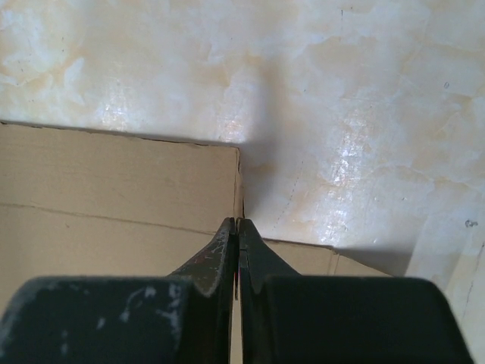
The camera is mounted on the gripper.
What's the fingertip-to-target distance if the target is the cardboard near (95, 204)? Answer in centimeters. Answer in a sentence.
The gap from the gripper tips to the cardboard near (95, 204) is around 10.7 cm.
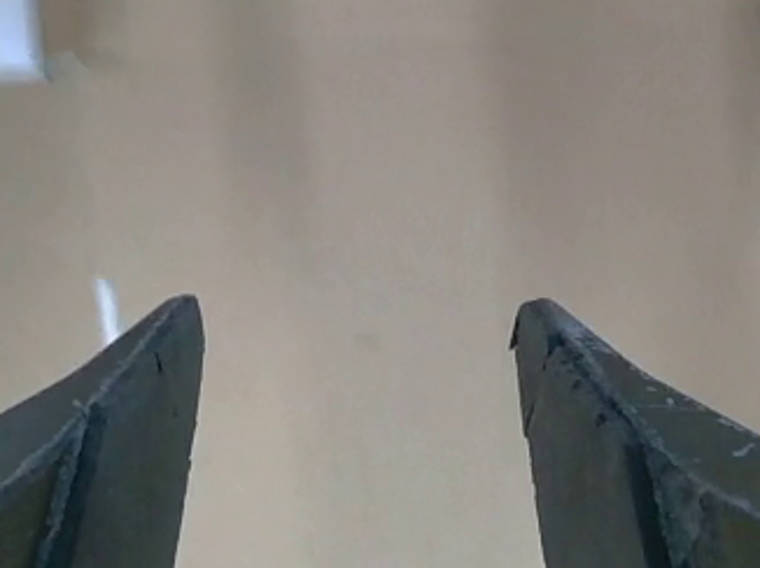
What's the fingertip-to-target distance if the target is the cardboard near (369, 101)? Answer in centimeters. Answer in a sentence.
The gap from the gripper tips to the cardboard near (369, 101) is around 14.5 cm.
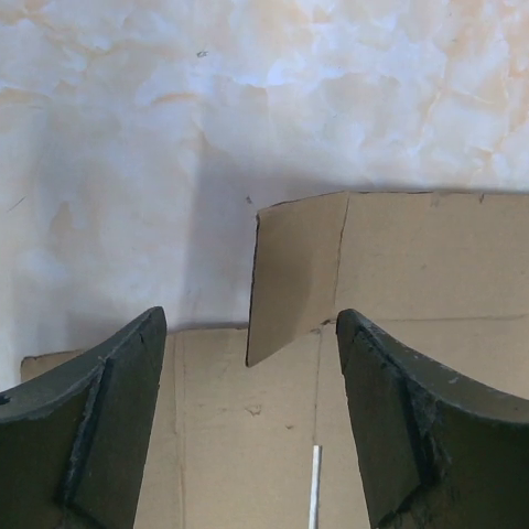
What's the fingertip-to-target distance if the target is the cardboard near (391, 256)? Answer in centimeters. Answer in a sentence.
The gap from the gripper tips to the cardboard near (391, 256) is around 7.9 cm.
